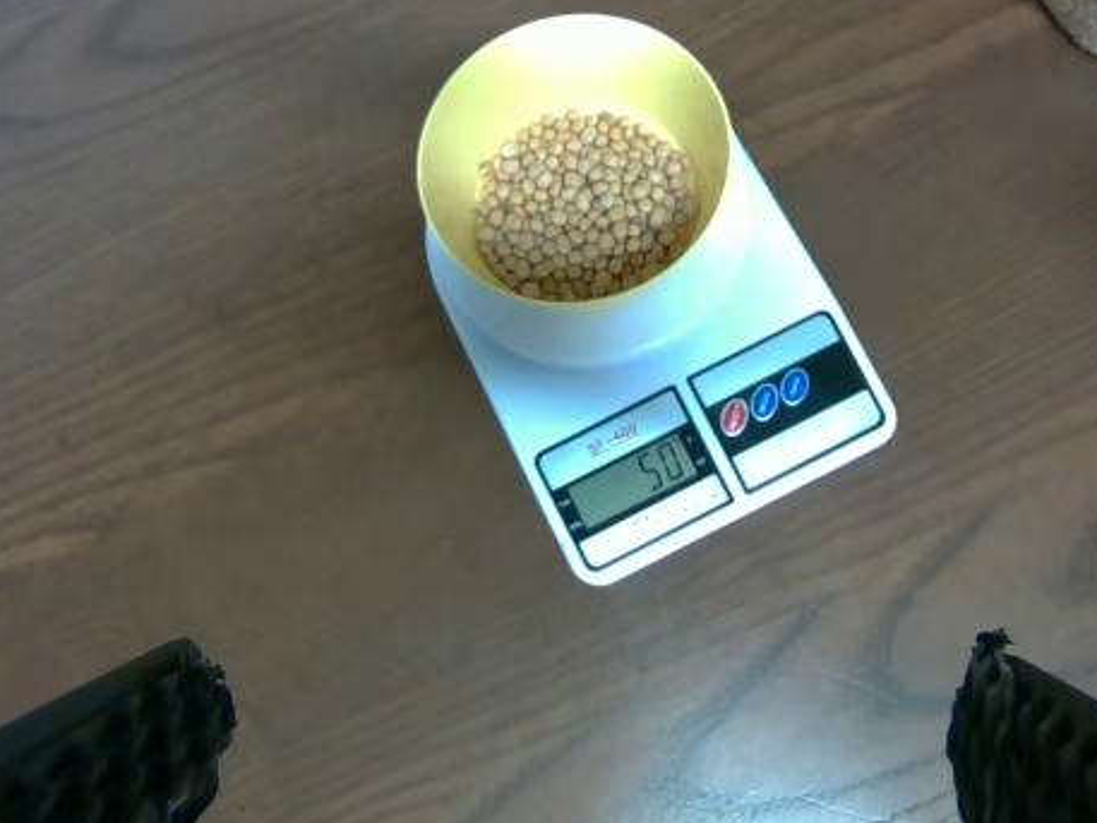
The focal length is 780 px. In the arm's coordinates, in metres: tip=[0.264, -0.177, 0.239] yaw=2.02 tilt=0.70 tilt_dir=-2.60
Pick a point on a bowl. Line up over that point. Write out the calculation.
Bowl: pixel (594, 63)
Where the gripper would land: (637, 636)
Gap right in the image ≈ -0.015 m
Gap up in the image ≈ 0.226 m
Image right, in the arm's axes = (cos(yaw), sin(yaw)) = (cos(2.02), sin(2.02)) = (-0.434, 0.901)
Image up, in the arm's axes = (-sin(yaw), cos(yaw)) = (-0.901, -0.434)
Move = gap right × image right + gap up × image up = -0.015 × (-0.434, 0.901) + 0.226 × (-0.901, -0.434) = (-0.197, -0.112) m
New position = tip + move = (0.264, -0.177) + (-0.197, -0.112) = (0.067, -0.289) m
Length of the move = √((-0.197)² + (-0.112)²) = 0.227 m
Lined up before moving (within 0.02 m)? 0.227 ≥ 0.02, so no
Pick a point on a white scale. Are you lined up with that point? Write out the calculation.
White scale: pixel (663, 442)
Where the gripper would land: (637, 636)
Gap right in the image ≈ 0.012 m
Gap up in the image ≈ 0.080 m
Image right, in the arm's axes = (cos(yaw), sin(yaw)) = (cos(2.02), sin(2.02)) = (-0.434, 0.901)
Image up, in the arm's axes = (-sin(yaw), cos(yaw)) = (-0.901, -0.434)
Move = gap right × image right + gap up × image up = 0.012 × (-0.434, 0.901) + 0.080 × (-0.901, -0.434) = (-0.077, -0.024) m
New position = tip + move = (0.264, -0.177) + (-0.077, -0.024) = (0.187, -0.201) m
Length of the move = √((-0.077)² + (-0.024)²) = 0.081 m
Lined up (within 0.02 m)? 0.081 ≥ 0.02, so no
